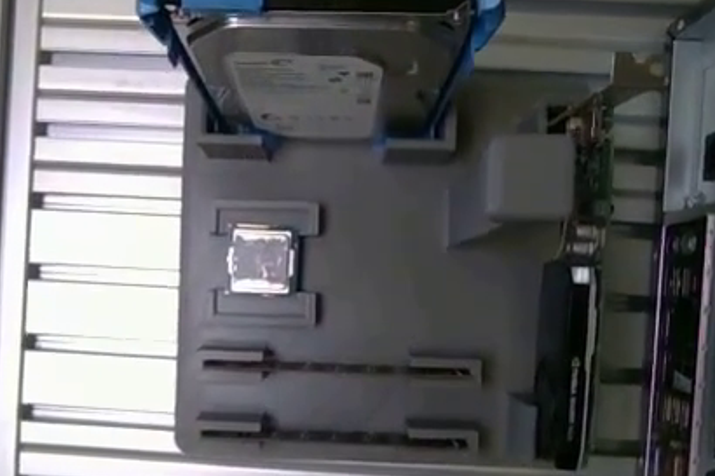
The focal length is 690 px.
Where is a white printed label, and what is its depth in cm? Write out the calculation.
Position in the image: (320, 98)
Edge pixels: (238, 93), (377, 100)
Size in pixels = √((377 - 238)² + (100 - 93)²) = 139 px
Actual size ≈ 5.9 cm
Distance from the camera = focal length × actual size / size in pixels = 690 × 5.9 / 139 = 29.3 cm
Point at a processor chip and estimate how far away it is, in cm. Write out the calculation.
Position in the image: (262, 251)
Edge pixels: (227, 261), (293, 261)
Size in pixels = 293 - 227 = 66 px
Actual size ≈ 3.4 cm
Distance from the camera = focal length × actual size / size in pixels = 690 × 3.4 / 66 = 35.5 cm
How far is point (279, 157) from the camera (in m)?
0.367
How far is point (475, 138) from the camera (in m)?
0.364
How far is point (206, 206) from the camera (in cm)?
36.8
